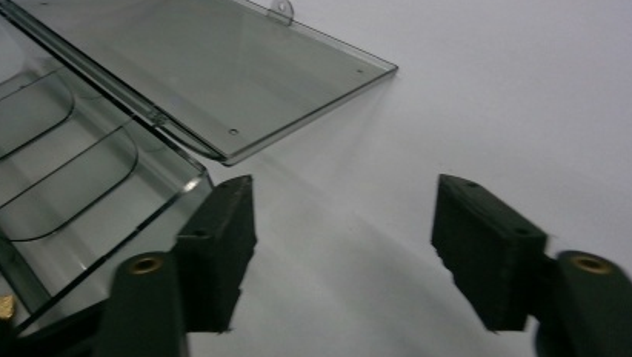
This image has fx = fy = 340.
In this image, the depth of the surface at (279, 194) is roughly 147 mm.
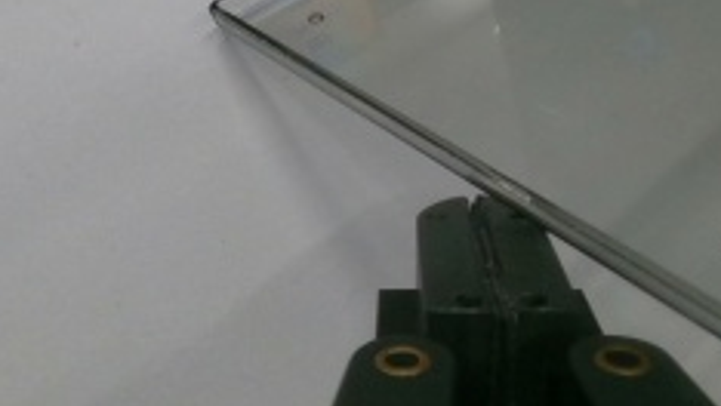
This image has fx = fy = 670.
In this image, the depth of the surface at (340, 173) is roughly 125 mm.
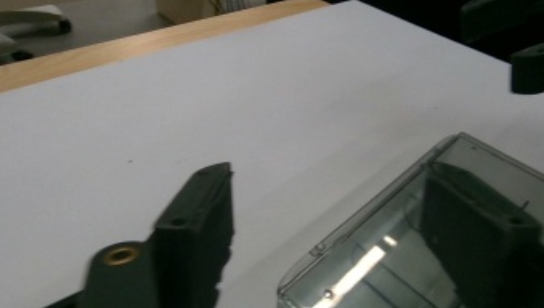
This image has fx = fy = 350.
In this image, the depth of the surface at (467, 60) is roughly 445 mm.
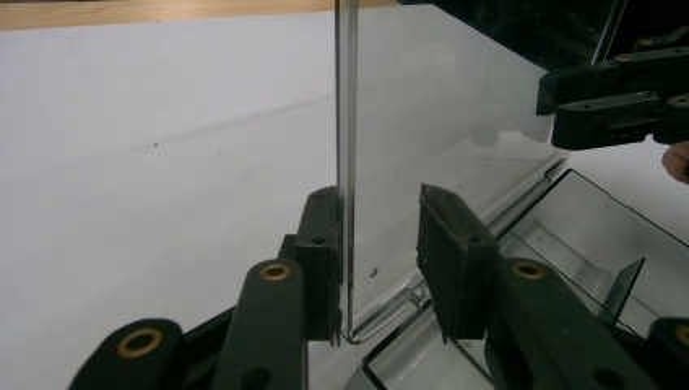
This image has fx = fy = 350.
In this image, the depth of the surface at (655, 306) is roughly 204 mm.
